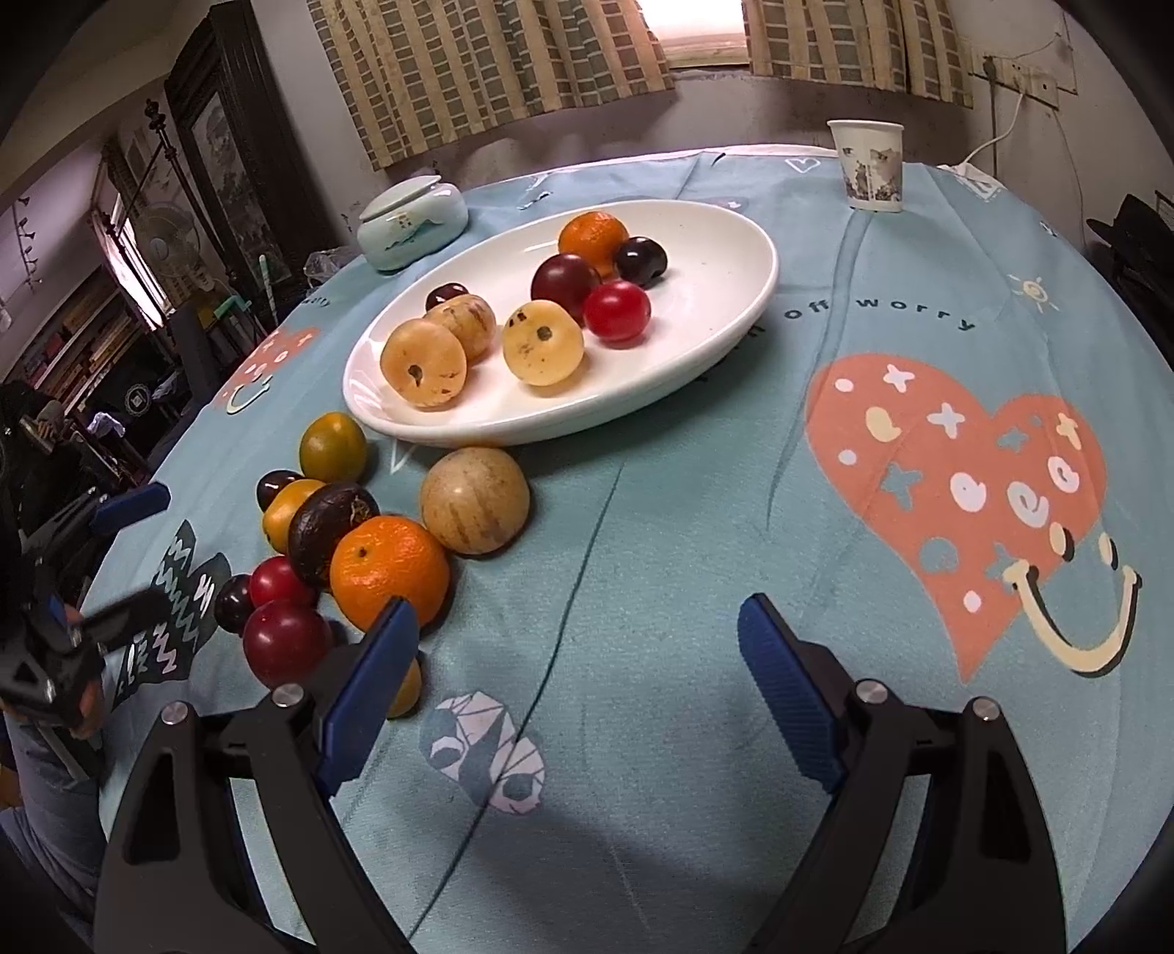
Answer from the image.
1. Someone named the side of the tan melon that the paper cup is on and got it wrong. Which side did they name, right or left?
Left.
2. If the tan melon and the paper cup swapped places, would the tan melon look smaller to the camera afterward?
Yes.
3. Would rotating the camera to the right push the paper cup further from the centre of view?
No.
4. In 'the tan melon is ___ the camera than the paper cup', which phrase, closer to or farther from, would make the sentence wrong?
Farther from.
